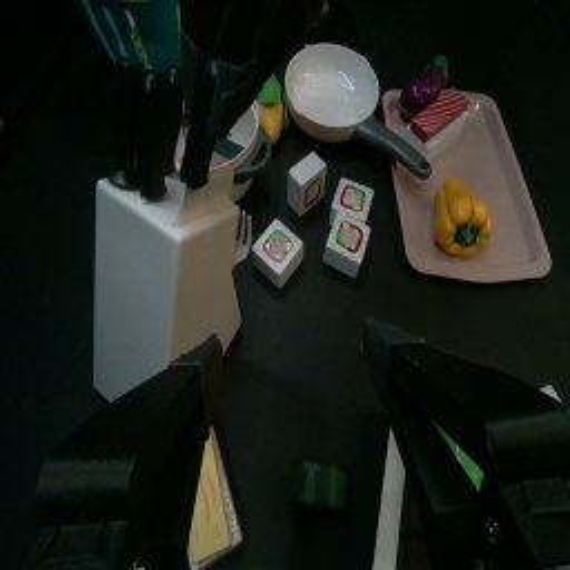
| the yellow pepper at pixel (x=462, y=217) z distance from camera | 32.6cm |
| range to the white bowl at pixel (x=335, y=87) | 45.6cm |
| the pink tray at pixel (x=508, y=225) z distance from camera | 38.0cm |
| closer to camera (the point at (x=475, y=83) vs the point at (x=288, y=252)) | The point at (x=288, y=252) |
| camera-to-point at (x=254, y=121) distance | 37.2cm |
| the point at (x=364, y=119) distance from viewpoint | 42.4cm |
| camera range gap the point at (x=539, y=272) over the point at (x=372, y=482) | 7.3cm |
